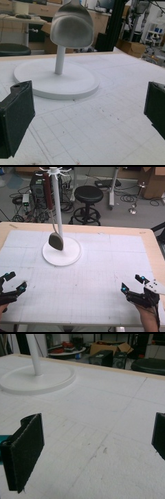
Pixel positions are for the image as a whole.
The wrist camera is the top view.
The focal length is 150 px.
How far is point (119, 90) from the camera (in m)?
0.37
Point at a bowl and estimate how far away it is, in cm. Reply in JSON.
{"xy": [72, 23], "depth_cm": 28.8}
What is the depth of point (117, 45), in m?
2.90
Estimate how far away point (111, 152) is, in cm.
19.6
